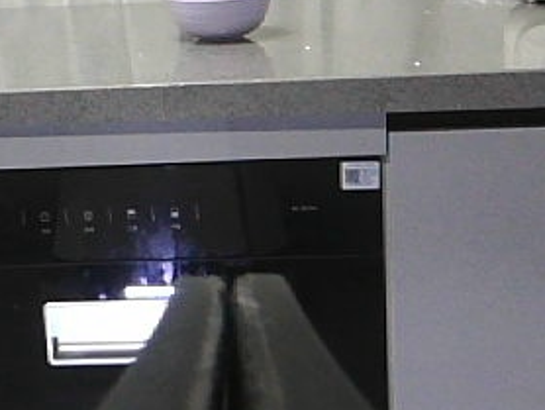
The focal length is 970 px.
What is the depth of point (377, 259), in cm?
97.1
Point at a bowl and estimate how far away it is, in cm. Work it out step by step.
Position in the image: (218, 12)
Edges: (173, 13), (265, 13)
Size in pixels = 265 - 173 = 92 px
Physical size ≈ 11.3 cm
Distance from the camera = focal length × physical size / size in pixels = 970 × 11.3 / 92 = 119.1 cm
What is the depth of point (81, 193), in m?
1.045
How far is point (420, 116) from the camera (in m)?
0.938
